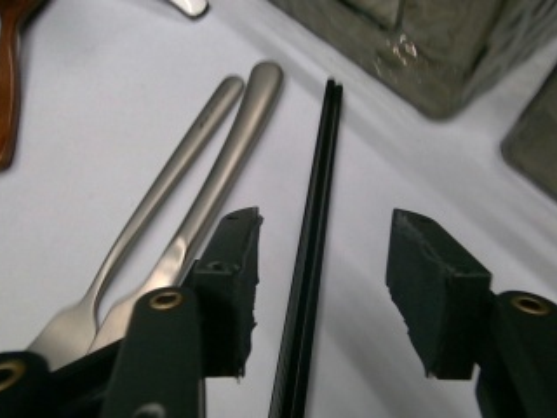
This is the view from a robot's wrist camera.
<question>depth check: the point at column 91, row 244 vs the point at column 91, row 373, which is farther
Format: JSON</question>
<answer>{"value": "point at column 91, row 244"}</answer>
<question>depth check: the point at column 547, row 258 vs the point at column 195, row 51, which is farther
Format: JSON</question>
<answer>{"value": "point at column 195, row 51"}</answer>
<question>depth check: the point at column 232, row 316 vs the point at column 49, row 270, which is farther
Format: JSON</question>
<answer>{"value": "point at column 49, row 270"}</answer>
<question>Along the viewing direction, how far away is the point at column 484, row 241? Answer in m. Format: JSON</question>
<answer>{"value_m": 0.147}</answer>
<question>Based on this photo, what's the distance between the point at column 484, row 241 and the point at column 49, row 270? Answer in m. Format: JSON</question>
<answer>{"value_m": 0.183}</answer>
